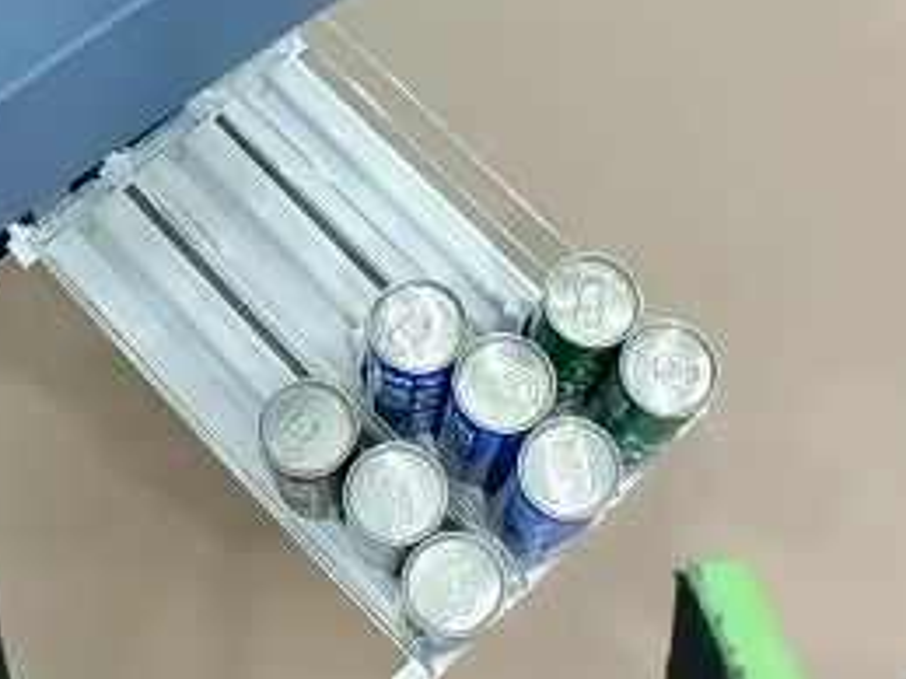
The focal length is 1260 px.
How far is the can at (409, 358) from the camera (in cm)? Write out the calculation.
True size ≈ 4.6 cm
Opposite edges: (365, 358), (456, 358)
Apparent size = 456 - 365 = 91 px
Depth = focal length × true size / apparent size = 1260 × 4.6 / 91 = 63.7 cm
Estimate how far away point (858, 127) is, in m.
0.84
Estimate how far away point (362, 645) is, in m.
0.70
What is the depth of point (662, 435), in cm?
64.5
